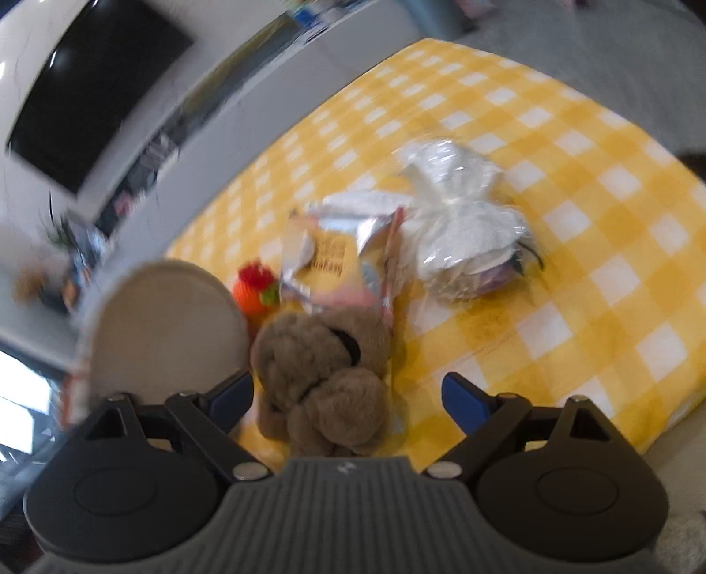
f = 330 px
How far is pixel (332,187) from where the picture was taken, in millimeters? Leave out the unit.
338
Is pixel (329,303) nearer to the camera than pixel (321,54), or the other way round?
pixel (329,303)
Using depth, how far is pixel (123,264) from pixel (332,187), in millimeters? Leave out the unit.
2038
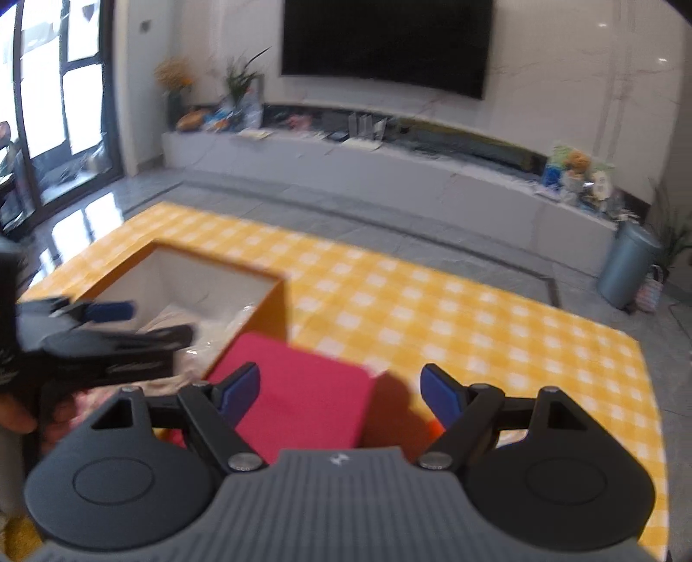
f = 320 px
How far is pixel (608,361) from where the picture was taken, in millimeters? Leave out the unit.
399
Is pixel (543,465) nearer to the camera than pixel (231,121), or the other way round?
pixel (543,465)
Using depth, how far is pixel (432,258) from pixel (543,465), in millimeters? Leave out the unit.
1364
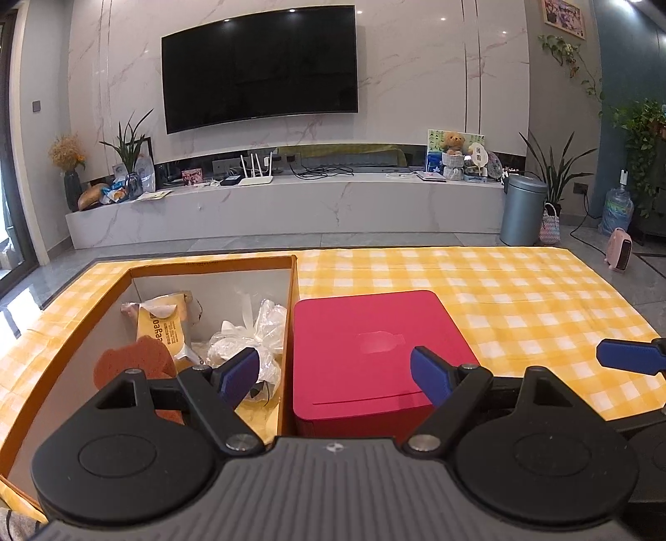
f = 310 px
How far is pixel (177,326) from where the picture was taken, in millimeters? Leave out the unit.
294
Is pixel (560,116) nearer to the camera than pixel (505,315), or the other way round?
pixel (505,315)
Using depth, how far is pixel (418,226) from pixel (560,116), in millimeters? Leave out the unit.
1418
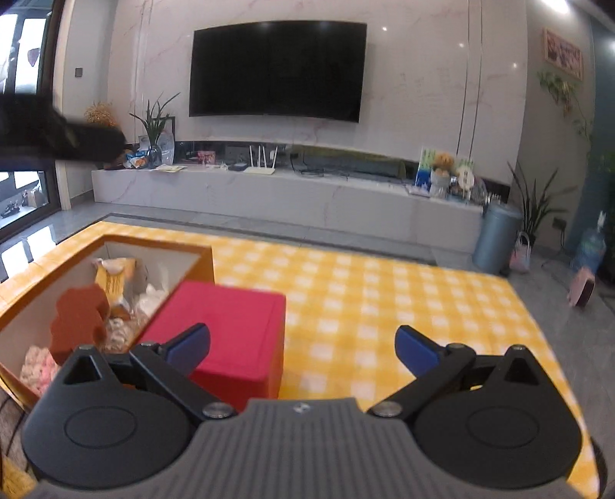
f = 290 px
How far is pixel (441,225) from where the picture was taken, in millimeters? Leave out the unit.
1633
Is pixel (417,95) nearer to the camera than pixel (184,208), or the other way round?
pixel (417,95)
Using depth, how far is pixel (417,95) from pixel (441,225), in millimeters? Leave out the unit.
859
